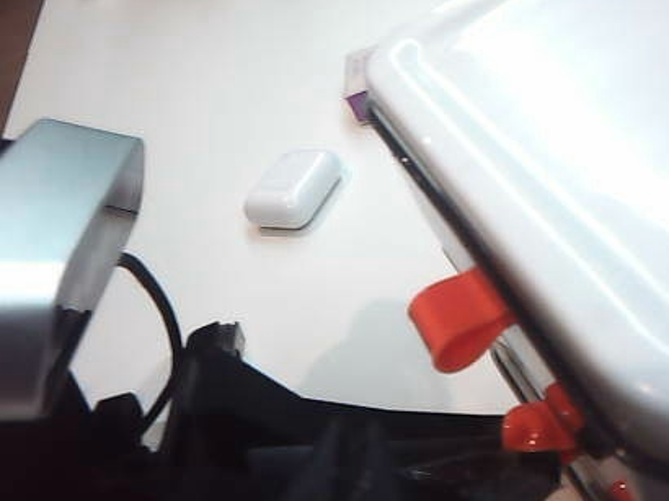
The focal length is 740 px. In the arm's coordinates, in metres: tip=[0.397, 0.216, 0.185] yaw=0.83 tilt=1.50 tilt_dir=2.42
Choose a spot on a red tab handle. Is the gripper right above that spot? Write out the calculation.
Red tab handle: at (459, 314)
Spot straight below the gripper: (357, 452)
Gap right in the picture ~ 0.007 m
Gap up in the picture ~ 0.043 m
Picture right, in the arm's axes = (cos(yaw), sin(yaw)) = (cos(0.83), sin(0.83)) = (0.675, 0.738)
Picture up, in the arm's axes = (-sin(yaw), cos(yaw)) = (-0.738, 0.675)
Move = gap right * picture right + gap up * picture up = 0.007 * (0.675, 0.738) + 0.043 * (-0.738, 0.675) = (-0.027, 0.034) m
Target = tip + move = (0.397, 0.216) + (-0.027, 0.034) = (0.370, 0.250) m
Distance to move = sqrt((-0.027)**2 + 0.034**2) = 0.043 m
Lined up (within 0.02 m)? 0.043 >= 0.02, so no
